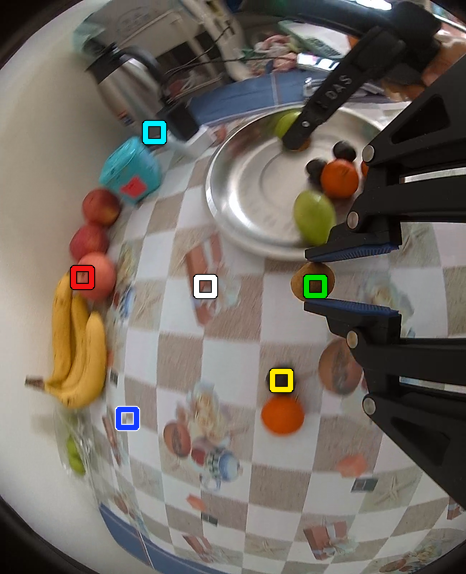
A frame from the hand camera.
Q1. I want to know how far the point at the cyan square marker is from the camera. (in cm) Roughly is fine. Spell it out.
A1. Thirty-six centimetres

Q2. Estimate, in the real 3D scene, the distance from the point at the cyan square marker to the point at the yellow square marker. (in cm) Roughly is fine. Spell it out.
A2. Fifty centimetres

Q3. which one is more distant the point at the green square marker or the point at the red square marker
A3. The point at the red square marker

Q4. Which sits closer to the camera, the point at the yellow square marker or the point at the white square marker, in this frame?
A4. The point at the yellow square marker

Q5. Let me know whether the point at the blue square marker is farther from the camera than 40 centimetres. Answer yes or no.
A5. No

